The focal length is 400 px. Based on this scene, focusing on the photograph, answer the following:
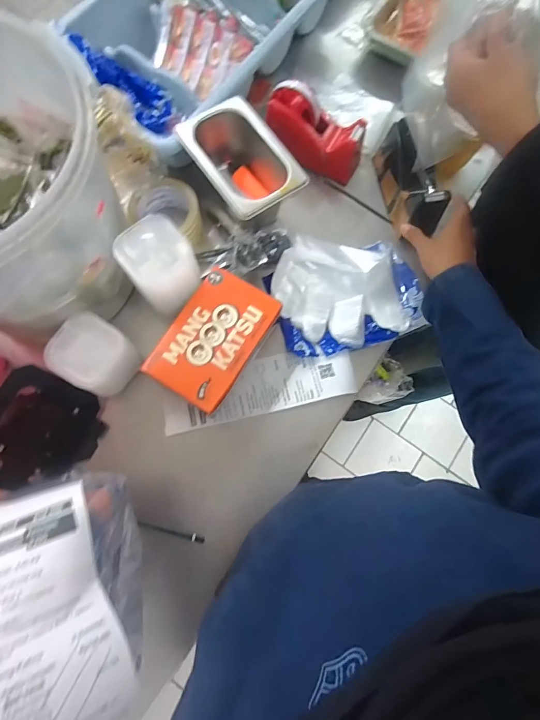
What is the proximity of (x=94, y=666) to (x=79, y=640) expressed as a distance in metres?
0.018

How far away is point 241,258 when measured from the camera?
56.8cm

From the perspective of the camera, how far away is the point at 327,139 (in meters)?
0.608

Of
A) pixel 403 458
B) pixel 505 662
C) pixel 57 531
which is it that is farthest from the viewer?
pixel 403 458

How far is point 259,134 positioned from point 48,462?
0.524 m

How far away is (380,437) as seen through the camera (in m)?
1.385

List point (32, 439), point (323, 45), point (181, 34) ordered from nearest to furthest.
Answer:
point (32, 439), point (181, 34), point (323, 45)

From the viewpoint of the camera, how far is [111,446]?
0.544 m

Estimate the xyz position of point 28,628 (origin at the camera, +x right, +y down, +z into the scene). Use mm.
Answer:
(-155, 172, 255)

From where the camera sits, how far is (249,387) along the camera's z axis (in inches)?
22.06

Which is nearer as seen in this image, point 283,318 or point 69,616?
point 69,616

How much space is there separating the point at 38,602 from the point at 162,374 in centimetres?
27.8

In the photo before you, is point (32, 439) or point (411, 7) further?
point (411, 7)

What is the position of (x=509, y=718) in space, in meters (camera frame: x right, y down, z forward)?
(0.081, 0.122, 0.135)

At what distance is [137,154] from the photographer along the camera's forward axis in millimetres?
543

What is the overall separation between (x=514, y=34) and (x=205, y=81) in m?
0.471

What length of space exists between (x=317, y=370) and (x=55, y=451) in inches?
14.33

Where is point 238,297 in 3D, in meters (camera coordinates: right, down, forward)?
(-0.042, -0.083, 0.526)

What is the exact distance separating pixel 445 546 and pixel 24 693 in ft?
0.845

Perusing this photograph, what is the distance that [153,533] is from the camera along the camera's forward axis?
0.514 m

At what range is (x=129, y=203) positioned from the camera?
567mm

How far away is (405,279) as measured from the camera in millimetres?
596

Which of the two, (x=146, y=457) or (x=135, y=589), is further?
(x=146, y=457)
